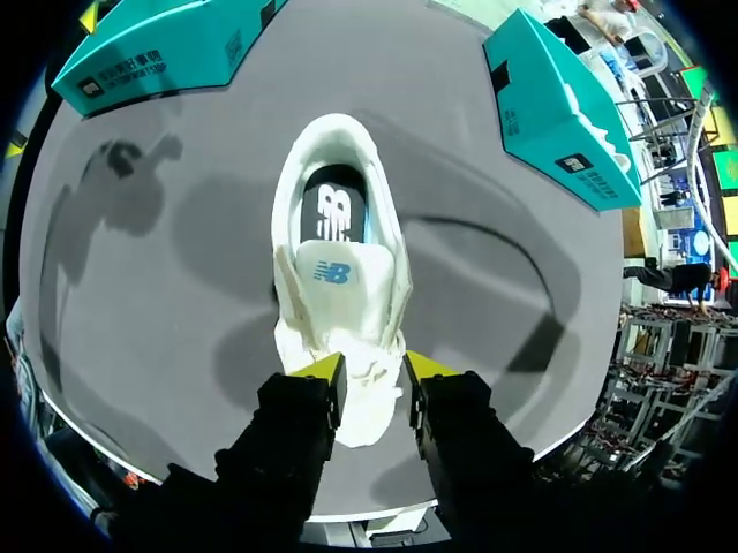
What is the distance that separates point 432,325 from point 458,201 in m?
0.152

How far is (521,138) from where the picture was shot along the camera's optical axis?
26.9 centimetres

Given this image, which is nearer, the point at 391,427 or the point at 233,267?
the point at 233,267

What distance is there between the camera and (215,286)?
0.688 feet

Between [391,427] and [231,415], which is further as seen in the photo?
[391,427]

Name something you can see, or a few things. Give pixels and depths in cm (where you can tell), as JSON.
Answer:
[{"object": "dark insole", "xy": [334, 214]}, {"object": "shoe", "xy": [341, 277], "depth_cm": 13.3}]

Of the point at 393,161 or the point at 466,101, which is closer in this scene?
the point at 393,161

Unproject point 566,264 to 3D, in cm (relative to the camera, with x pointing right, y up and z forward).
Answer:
(35.0, 0.2, 34.5)

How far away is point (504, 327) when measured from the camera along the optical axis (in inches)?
11.82

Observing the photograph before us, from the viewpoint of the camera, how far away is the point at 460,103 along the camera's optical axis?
288 millimetres

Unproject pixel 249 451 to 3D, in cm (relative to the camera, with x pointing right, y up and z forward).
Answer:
(-3.5, -5.2, 4.7)

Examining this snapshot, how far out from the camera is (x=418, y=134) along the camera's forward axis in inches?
10.54

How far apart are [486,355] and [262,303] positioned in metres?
0.284

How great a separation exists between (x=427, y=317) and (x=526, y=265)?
0.180 meters

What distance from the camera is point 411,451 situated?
0.264 m

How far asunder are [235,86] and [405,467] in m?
0.563

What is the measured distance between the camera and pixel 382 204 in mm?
160

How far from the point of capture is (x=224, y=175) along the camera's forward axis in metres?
0.211
